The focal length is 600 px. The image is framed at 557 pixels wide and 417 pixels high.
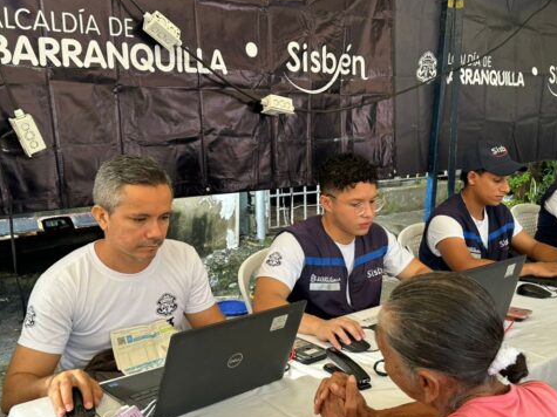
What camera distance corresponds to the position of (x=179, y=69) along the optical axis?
2703mm

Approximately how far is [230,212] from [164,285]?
3545mm

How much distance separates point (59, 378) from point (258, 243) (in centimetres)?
430

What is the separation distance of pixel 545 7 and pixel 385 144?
2013 millimetres

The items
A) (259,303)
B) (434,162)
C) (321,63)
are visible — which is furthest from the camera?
(434,162)

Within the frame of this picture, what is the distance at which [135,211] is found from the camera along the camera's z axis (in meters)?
1.75

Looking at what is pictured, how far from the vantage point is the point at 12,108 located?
90.4 inches

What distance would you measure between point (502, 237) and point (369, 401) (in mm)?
1802

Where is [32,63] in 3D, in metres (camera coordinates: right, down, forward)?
(-0.91, -0.53, 2.33)

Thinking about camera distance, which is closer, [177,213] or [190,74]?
[190,74]

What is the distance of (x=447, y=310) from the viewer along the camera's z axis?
3.11ft

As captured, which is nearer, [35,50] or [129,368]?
[129,368]

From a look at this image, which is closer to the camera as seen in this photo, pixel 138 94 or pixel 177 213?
pixel 138 94

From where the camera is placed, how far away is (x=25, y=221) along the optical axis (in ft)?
14.3

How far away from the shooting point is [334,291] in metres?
2.32

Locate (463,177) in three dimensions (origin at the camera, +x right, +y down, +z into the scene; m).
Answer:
(0.92, -0.15, 2.91)

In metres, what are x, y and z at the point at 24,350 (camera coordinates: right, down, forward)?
(-0.70, 0.39, 1.65)

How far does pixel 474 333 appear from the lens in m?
0.93

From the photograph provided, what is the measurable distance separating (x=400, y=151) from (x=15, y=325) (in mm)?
2995

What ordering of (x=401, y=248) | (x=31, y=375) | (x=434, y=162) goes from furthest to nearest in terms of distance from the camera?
(x=434, y=162) > (x=401, y=248) > (x=31, y=375)

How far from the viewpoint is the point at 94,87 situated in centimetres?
249

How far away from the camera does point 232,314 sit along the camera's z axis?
3004 mm

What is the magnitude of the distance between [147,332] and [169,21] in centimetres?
141
